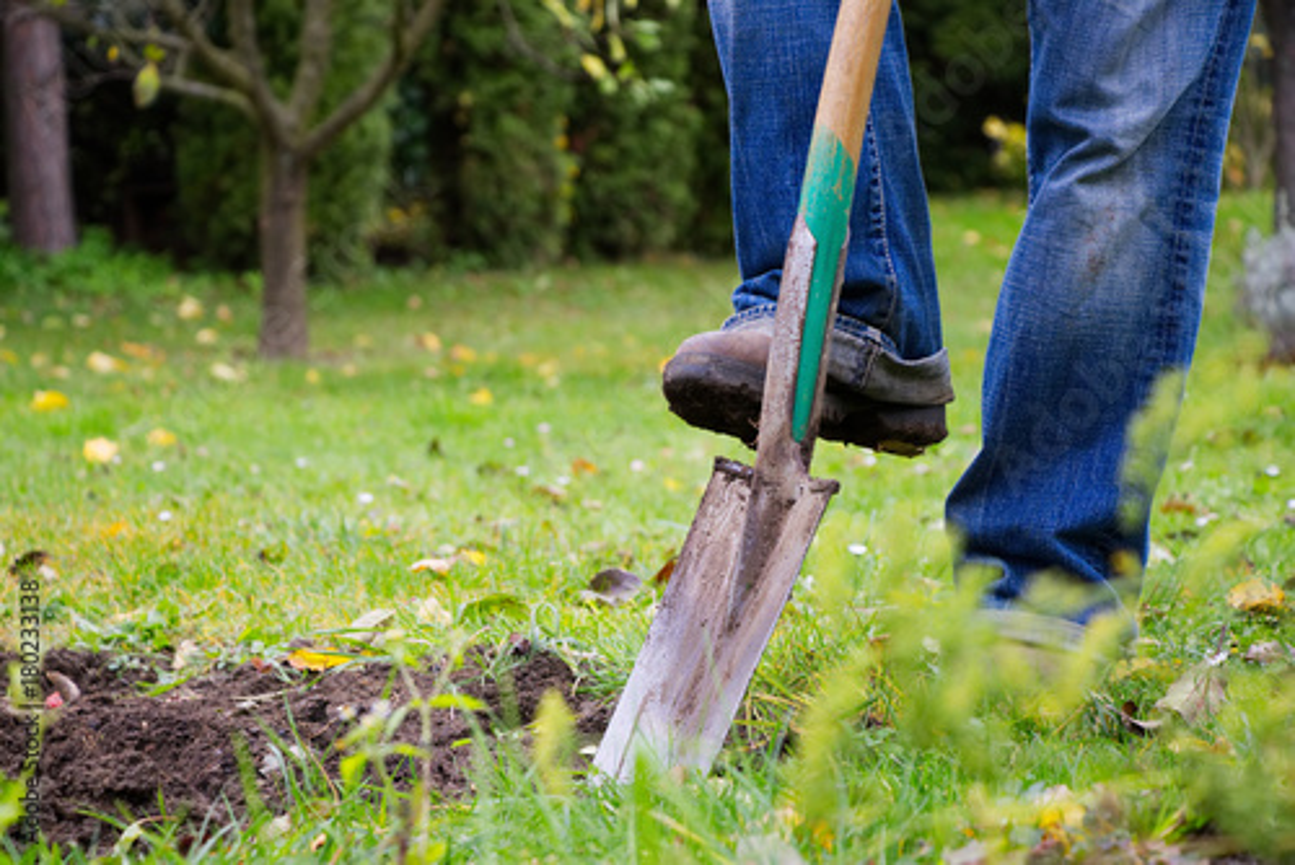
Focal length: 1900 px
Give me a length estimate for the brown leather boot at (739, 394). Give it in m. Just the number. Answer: 0.28
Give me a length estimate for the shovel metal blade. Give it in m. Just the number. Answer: 0.32
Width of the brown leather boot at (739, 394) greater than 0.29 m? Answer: No.
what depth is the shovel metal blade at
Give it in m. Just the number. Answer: 1.73
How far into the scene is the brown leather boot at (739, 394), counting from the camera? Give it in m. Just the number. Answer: 1.86
